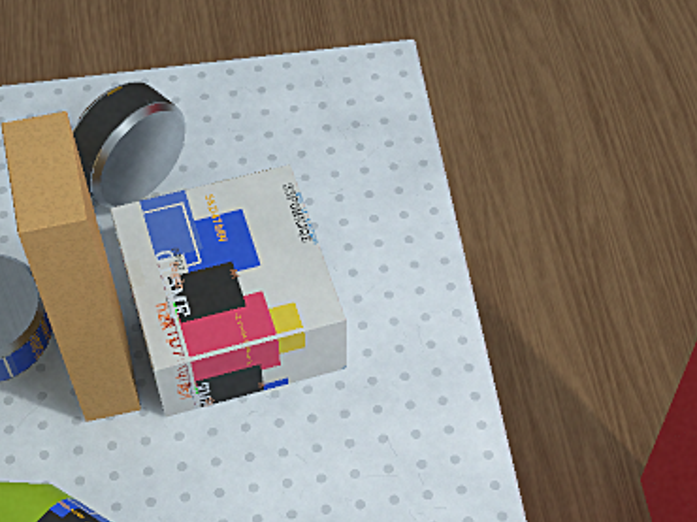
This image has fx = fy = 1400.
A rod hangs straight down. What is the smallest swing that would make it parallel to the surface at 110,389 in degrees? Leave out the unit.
0
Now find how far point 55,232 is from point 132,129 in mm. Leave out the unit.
215
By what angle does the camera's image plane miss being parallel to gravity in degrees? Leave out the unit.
56
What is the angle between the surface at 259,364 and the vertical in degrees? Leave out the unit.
0
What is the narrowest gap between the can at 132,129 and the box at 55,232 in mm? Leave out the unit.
72
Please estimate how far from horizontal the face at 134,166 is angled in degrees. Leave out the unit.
90
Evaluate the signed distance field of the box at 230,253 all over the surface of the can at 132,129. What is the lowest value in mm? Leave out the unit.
29
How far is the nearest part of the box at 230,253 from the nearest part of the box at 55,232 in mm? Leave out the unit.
10
